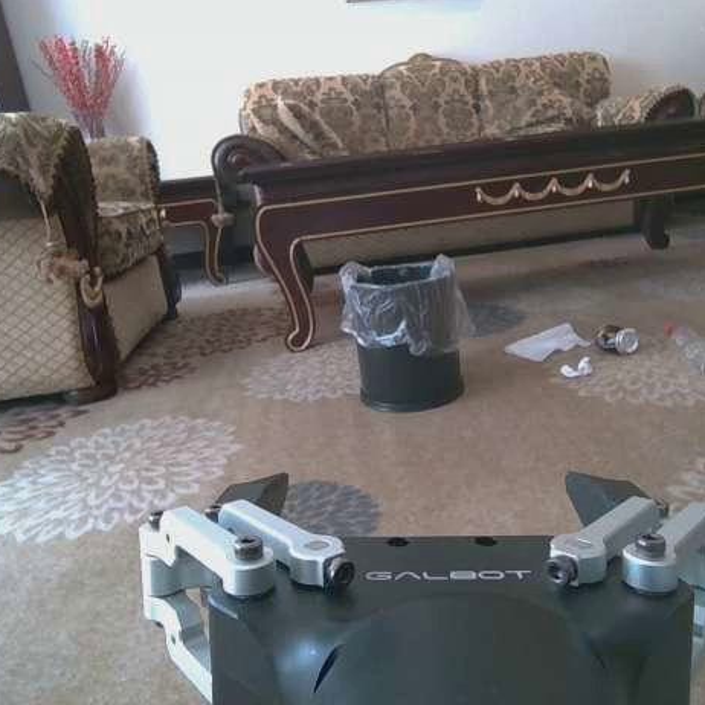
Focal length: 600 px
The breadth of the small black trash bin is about 0.8 ft.
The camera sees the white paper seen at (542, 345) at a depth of 4.9 ft.
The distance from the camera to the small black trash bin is 3.8 ft.
